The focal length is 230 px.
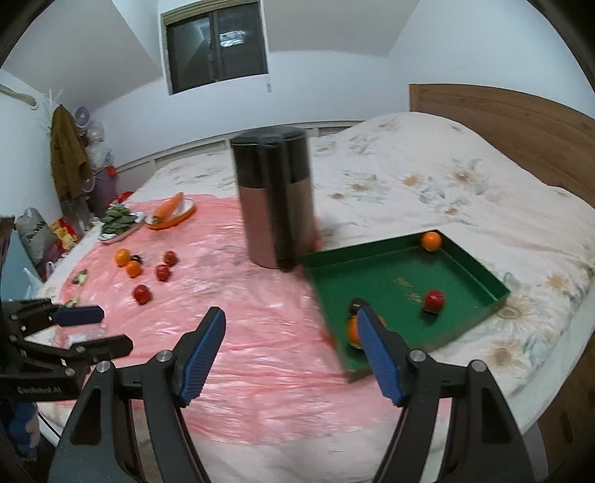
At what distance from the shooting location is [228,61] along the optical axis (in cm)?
147.8

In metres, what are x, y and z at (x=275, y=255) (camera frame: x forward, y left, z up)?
(0.405, 0.027, -0.010)

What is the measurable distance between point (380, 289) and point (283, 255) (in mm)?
175

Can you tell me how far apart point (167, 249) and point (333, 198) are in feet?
1.47

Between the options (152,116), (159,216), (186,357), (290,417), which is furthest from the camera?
(152,116)

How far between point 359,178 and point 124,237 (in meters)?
0.79

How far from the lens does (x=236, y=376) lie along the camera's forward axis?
22.2cm

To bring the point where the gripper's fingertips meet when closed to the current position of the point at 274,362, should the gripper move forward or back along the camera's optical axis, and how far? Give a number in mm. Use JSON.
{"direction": "forward", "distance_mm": 105}

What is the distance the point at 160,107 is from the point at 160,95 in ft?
0.40

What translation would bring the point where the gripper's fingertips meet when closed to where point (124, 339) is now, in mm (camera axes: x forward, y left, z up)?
(1, 128, -32)

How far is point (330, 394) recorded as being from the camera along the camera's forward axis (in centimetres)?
19.6

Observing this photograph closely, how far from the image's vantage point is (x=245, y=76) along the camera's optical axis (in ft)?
5.16

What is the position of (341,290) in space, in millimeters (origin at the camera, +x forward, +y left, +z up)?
(340, -77, -62)

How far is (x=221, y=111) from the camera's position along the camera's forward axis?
1713 mm

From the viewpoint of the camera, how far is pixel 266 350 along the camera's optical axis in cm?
24.9

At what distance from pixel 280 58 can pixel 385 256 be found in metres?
2.01

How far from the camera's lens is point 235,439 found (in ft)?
0.54

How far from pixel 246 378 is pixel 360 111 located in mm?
2279

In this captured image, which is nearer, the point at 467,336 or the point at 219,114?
the point at 467,336

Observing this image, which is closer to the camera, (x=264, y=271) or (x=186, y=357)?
(x=186, y=357)

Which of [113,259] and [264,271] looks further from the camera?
[113,259]

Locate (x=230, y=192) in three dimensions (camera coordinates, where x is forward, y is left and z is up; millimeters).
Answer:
(730, 202, 192)

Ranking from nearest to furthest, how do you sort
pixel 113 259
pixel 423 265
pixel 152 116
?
1. pixel 423 265
2. pixel 113 259
3. pixel 152 116

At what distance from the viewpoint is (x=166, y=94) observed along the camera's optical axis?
59.37 inches

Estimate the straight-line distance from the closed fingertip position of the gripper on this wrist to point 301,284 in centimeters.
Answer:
23.3

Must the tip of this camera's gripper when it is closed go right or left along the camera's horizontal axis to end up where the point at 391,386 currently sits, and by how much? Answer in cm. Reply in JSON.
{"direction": "right", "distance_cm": 3.6}

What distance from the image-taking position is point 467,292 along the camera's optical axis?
0.29m
